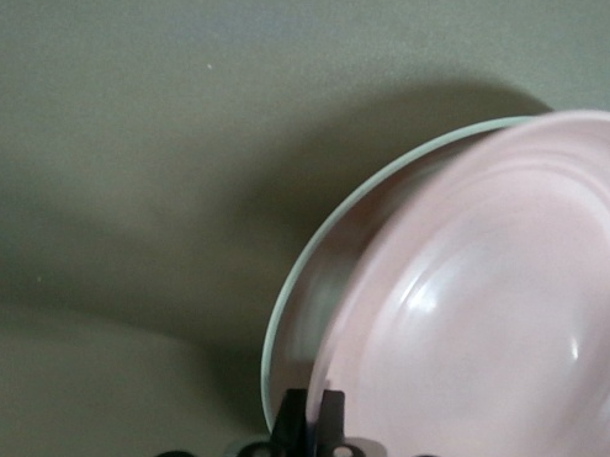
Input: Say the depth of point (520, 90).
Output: 180 mm
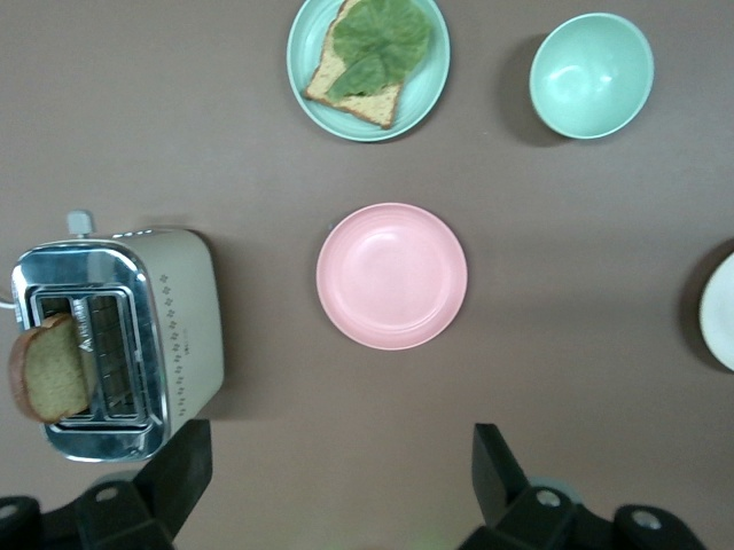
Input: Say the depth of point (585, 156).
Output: 564 mm
